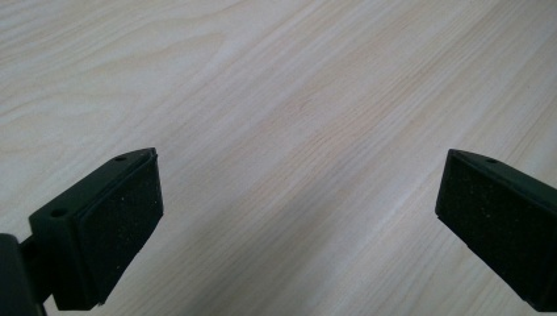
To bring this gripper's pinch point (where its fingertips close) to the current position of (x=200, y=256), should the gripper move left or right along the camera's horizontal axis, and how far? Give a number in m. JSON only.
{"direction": "left", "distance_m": 0.043}

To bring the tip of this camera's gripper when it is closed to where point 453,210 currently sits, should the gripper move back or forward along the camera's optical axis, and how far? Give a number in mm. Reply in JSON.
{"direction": "back", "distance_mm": 42}

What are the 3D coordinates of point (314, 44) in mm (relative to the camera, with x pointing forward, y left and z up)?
(165, -22, 66)

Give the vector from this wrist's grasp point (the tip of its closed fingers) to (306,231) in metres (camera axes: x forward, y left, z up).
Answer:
(0.019, -0.003, -0.027)

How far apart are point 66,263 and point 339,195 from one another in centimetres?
11.0

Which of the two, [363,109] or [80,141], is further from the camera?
[363,109]

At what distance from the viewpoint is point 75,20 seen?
0.473ft

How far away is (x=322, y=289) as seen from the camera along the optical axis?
125 mm

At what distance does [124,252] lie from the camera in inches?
2.85

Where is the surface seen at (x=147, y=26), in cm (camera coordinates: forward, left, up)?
(15.0, 6.9, 6.9)

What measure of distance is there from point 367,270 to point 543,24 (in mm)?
226

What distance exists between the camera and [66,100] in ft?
0.430

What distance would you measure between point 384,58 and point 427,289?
0.127 m

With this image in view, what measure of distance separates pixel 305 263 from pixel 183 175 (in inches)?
2.68

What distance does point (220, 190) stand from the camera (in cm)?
13.1

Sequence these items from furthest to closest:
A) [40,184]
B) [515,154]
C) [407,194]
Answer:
[515,154], [407,194], [40,184]

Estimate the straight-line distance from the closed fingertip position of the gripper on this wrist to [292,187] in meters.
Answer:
0.026

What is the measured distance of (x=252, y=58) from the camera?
0.155 m

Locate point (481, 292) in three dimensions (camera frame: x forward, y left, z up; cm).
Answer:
(13.6, -9.8, -6.5)

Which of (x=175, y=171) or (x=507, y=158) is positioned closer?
(x=175, y=171)

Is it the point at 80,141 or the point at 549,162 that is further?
the point at 549,162

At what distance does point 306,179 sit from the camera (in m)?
0.139

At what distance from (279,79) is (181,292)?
11.2 cm

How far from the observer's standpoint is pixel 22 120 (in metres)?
0.125

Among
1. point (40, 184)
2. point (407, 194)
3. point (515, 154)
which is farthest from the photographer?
point (515, 154)

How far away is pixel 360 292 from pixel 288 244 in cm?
3.9

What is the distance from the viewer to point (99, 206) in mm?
63
